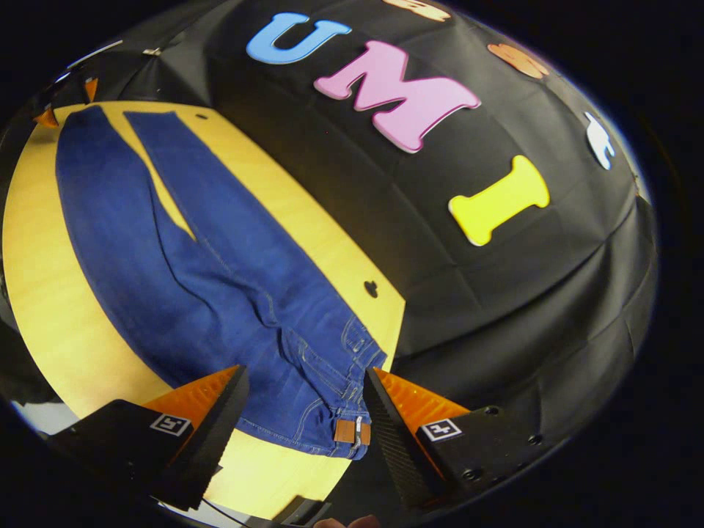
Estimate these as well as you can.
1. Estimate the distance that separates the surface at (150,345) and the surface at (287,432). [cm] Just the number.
17.2
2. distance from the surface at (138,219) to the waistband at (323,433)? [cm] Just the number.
37.7
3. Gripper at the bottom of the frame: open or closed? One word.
Open
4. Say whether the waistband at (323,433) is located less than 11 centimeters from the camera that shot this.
No
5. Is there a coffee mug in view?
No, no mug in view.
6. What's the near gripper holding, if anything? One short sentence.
It isn't holding anything.
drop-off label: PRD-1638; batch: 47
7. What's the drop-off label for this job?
PRD-1638
